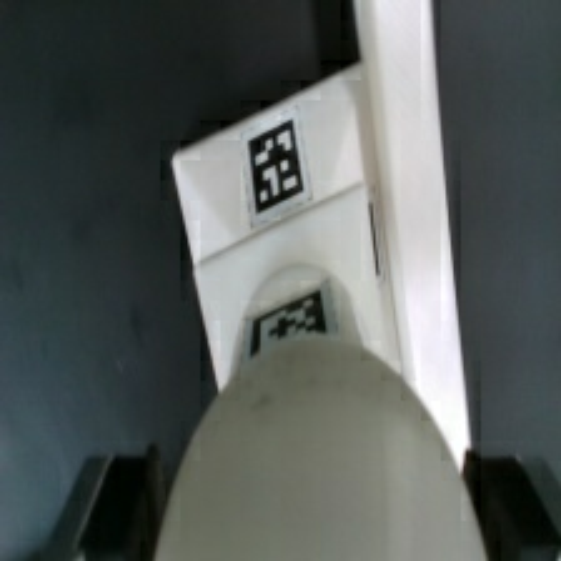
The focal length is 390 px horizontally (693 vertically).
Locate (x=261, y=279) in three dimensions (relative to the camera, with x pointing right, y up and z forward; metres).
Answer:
(-0.007, -0.001, 0.125)

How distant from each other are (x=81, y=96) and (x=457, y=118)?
0.168m

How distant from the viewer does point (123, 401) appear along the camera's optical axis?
0.198m

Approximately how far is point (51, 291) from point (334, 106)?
0.140m

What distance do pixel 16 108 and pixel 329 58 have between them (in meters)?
0.137

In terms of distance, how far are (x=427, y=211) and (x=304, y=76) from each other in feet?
0.205

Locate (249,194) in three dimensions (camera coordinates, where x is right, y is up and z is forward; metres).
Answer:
(-0.015, 0.019, 0.164)

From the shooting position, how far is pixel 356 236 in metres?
0.124

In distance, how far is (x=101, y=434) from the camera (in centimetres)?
20.1

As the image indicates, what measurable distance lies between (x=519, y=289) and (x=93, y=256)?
20.8cm

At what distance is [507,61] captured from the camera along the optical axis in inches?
7.08

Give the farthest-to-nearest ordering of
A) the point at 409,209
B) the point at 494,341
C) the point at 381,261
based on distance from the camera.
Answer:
1. the point at 494,341
2. the point at 381,261
3. the point at 409,209

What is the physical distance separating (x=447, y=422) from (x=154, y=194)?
0.143 metres

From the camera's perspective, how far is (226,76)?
0.572 ft

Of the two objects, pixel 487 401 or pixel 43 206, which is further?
pixel 487 401

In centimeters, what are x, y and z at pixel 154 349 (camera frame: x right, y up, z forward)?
(-6.4, -2.0, 19.5)

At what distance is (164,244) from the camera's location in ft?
0.610

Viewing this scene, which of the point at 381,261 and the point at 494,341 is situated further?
the point at 494,341

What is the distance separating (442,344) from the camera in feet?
0.547

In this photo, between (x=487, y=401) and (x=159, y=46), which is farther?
(x=487, y=401)

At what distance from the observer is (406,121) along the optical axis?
0.150 meters

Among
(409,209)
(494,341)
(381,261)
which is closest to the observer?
(409,209)

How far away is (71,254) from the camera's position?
0.185m
